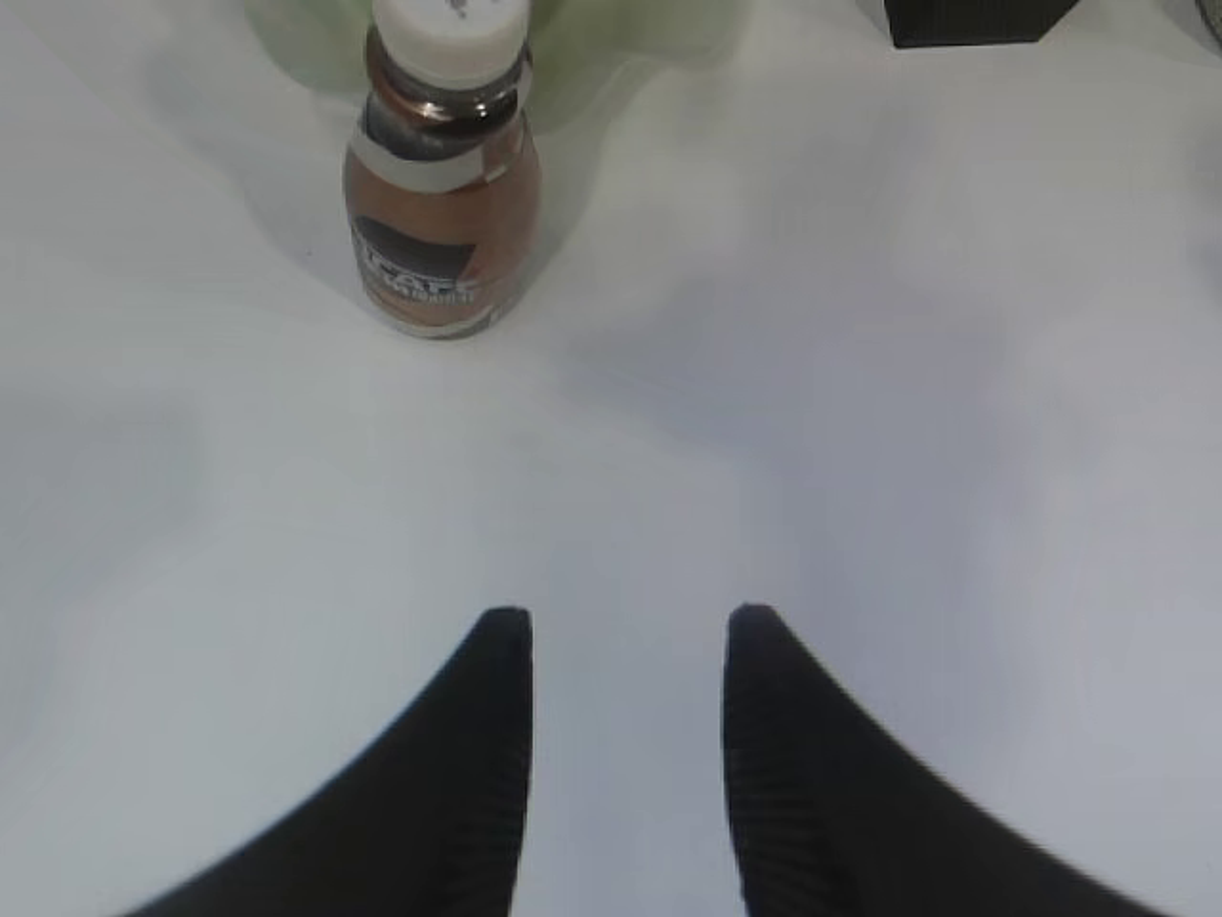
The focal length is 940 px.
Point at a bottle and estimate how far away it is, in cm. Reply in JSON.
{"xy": [443, 161], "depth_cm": 23.2}
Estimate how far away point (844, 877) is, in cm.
6.6
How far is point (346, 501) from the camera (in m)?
0.326
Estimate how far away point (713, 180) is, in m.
0.379
